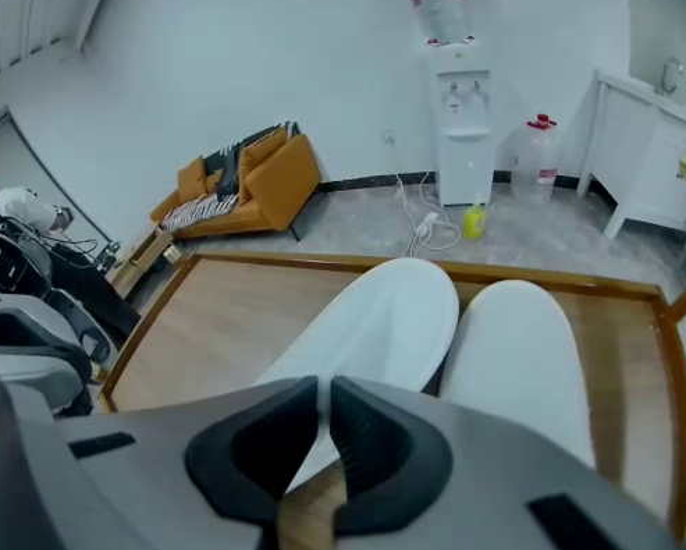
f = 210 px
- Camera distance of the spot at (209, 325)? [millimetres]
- 220 mm
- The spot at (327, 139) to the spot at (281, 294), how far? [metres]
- 1.475 m
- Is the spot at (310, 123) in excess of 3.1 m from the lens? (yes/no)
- No
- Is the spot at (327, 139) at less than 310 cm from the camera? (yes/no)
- Yes
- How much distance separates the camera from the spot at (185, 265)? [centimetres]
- 30.0 cm
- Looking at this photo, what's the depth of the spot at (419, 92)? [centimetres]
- 92.6 cm
